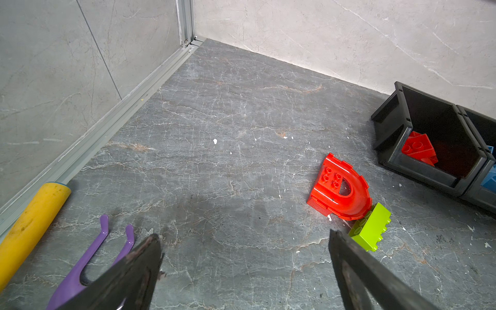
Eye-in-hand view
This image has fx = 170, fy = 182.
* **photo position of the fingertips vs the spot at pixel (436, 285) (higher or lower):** higher
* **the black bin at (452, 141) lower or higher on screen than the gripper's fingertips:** higher
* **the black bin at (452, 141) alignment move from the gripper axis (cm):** right: 36.8, then down: 4.4
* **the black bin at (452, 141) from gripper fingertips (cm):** 42.9
